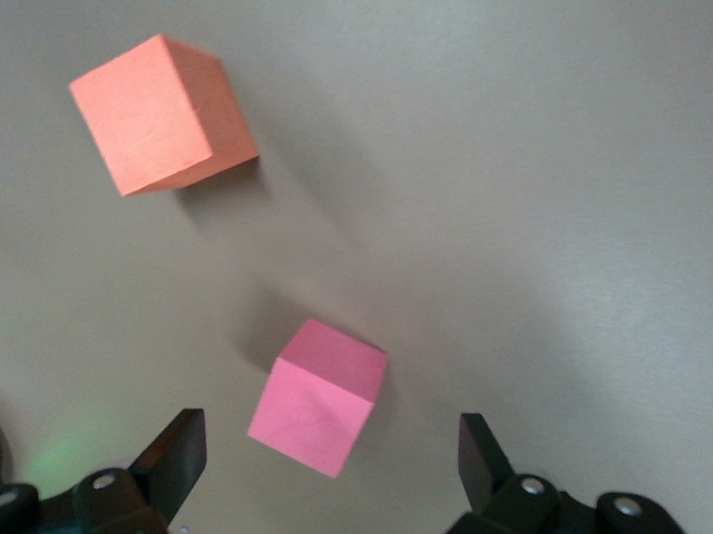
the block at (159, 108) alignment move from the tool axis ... 9cm to the left / 14cm up.
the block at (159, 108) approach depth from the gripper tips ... 6cm.
